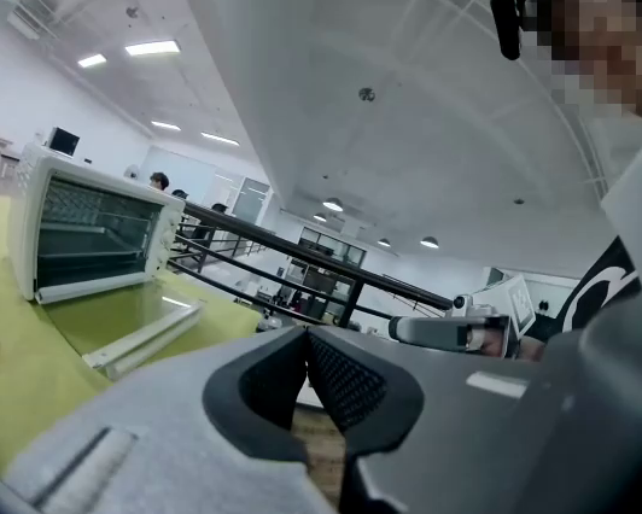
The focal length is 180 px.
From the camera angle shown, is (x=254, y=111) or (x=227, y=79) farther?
(x=254, y=111)

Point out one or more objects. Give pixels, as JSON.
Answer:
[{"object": "oven", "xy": [91, 233]}]

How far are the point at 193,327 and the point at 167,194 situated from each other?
372 millimetres

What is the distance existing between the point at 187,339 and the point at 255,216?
208.67 inches

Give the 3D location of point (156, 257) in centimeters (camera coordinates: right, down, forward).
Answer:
(-49.6, 1.3, 43.1)

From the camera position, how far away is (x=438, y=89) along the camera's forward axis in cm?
146.6

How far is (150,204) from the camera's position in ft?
1.231

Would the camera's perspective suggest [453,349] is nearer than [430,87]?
Yes

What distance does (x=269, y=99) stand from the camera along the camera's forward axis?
163.0cm

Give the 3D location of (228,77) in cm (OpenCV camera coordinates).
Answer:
(-79.7, -157.8, 104.4)

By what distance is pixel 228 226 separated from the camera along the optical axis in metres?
0.993

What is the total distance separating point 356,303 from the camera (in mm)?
1160

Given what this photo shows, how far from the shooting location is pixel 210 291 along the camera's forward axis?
24.46 inches

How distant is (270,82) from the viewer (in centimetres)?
140.0

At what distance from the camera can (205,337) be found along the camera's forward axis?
0.374m

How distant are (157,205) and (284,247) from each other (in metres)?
0.686

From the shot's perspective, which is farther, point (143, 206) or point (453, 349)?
point (143, 206)

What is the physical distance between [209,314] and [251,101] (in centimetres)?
214.9
